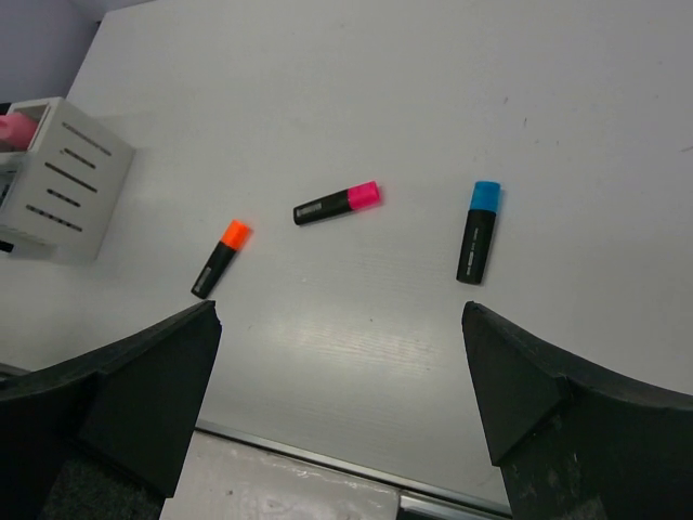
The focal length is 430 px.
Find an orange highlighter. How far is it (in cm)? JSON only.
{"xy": [236, 233], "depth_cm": 52.3}
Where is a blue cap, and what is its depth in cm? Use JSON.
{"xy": [487, 192], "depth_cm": 42.2}
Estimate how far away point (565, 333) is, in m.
0.369
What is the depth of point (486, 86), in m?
0.483
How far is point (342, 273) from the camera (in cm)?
46.7
